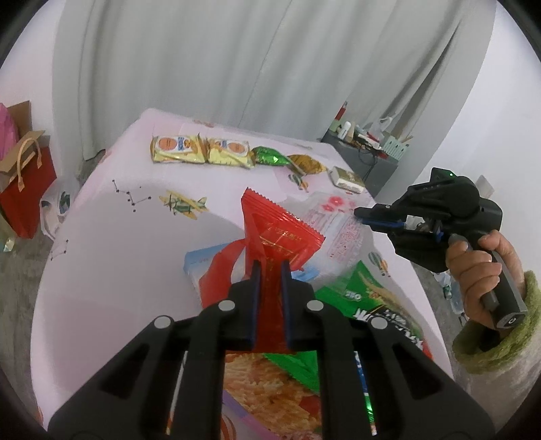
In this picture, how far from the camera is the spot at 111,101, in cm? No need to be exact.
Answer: 66 centimeters
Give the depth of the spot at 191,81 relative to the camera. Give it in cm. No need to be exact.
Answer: 74 centimeters
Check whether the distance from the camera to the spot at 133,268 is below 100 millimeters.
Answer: nope
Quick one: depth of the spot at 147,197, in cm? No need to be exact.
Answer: 25 centimeters
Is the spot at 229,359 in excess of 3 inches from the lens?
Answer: yep
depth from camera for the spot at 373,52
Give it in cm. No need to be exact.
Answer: 80 centimeters
